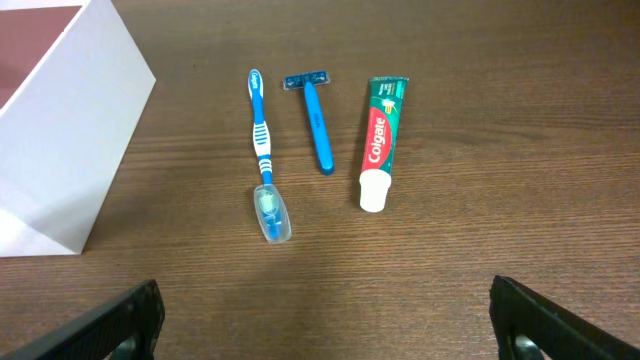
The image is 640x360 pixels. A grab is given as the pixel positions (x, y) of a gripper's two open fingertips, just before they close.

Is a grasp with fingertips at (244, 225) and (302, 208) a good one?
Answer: Yes

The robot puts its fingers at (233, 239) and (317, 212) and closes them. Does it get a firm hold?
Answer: Yes

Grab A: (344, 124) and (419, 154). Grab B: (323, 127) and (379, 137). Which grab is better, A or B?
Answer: A

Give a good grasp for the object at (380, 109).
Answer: [[352, 132], [409, 141]]

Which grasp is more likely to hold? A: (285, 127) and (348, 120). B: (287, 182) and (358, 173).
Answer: A

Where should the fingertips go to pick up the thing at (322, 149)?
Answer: [[298, 132], [337, 126]]

